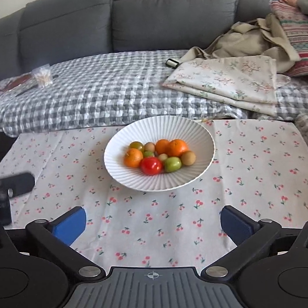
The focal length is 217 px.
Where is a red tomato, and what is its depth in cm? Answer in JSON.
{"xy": [151, 165], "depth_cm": 38.7}
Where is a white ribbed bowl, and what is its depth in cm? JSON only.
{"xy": [159, 179], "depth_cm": 38.7}
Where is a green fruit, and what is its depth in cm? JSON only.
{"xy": [172, 164], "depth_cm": 38.9}
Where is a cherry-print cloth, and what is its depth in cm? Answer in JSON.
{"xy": [254, 175], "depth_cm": 37.6}
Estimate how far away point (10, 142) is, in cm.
62.7
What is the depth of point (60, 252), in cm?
6.4
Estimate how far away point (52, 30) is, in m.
0.915
